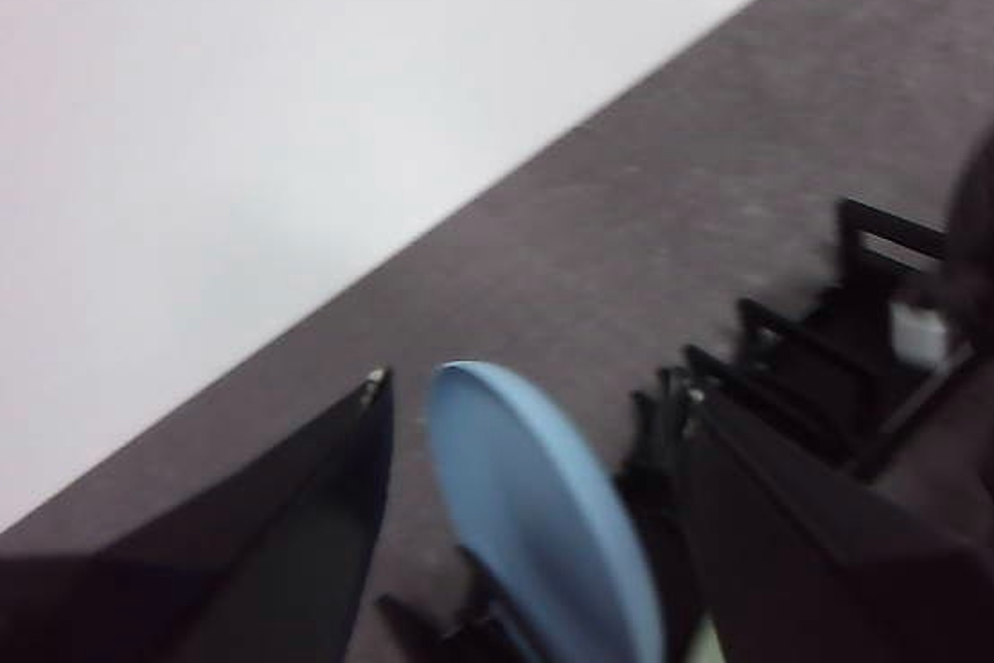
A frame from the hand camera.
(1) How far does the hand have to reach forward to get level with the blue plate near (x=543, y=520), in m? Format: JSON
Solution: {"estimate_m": 0.266}
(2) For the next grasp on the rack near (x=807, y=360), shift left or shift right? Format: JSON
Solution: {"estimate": "right"}
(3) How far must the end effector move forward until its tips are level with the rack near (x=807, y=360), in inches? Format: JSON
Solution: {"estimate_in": 13.6}
